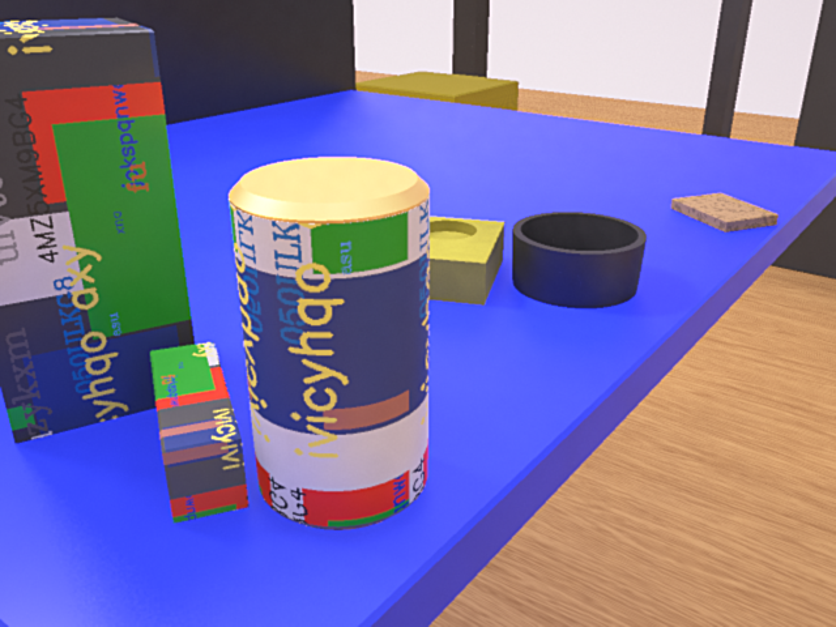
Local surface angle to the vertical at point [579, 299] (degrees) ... 4
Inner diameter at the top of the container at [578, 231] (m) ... 0.071
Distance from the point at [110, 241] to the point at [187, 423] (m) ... 0.088
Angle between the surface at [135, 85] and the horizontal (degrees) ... 90
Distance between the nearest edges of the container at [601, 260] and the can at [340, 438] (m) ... 0.167
